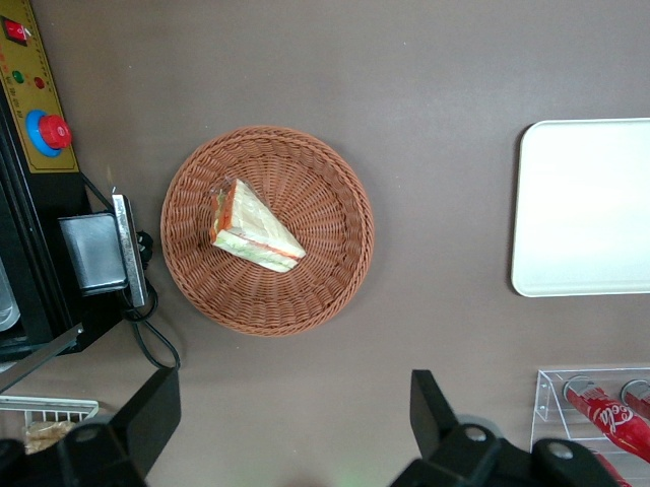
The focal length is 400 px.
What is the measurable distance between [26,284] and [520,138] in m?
0.675

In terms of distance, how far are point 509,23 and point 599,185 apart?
0.270 metres

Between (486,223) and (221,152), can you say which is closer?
(221,152)

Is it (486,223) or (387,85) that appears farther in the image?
(486,223)

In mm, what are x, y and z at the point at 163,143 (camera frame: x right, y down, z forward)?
(-237, -151, 563)

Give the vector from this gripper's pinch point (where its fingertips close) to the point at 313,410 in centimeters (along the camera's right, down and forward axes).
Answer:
(-1.2, 21.9, 49.6)

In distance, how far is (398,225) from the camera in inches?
23.42

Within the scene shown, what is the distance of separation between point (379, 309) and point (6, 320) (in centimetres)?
50.2

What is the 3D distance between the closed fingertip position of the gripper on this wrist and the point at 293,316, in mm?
423

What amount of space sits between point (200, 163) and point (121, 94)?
0.159 m

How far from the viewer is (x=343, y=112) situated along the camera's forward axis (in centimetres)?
55.9

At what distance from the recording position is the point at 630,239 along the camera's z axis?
0.603 metres

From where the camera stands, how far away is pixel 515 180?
0.583 metres

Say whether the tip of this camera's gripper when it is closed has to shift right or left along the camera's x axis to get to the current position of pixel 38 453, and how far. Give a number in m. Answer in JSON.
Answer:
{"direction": "left", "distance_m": 0.064}

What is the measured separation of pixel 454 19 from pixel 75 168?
564 millimetres

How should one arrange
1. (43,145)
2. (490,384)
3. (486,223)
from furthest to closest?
(490,384) > (486,223) > (43,145)

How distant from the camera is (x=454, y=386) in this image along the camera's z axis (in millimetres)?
653

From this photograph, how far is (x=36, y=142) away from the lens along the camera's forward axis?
0.473m

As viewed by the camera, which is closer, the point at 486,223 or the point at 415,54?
the point at 415,54

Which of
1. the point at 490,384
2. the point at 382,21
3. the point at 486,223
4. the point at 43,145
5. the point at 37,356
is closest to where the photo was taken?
the point at 37,356

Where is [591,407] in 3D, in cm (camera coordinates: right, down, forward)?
(40.4, 24.3, 59.9)

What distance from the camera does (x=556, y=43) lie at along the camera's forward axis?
0.544 metres

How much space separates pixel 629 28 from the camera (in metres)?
0.542

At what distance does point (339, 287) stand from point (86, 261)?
350mm

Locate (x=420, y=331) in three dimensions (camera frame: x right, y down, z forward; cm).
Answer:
(14.9, 13.2, 63.2)

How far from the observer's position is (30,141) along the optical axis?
0.466 m

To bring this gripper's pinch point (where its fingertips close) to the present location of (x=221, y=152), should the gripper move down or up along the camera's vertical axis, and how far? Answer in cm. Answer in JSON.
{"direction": "up", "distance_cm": 18.1}
